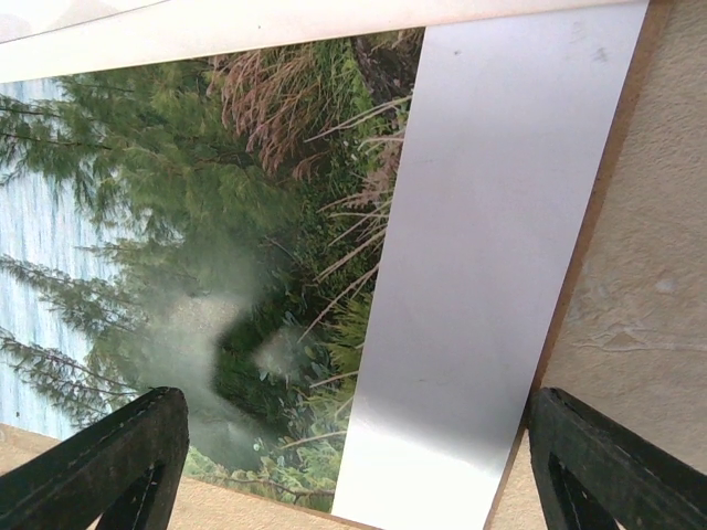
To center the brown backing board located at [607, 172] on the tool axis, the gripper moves 4.8 cm to the right and 5.1 cm up.
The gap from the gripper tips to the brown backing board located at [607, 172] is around 7.1 cm.
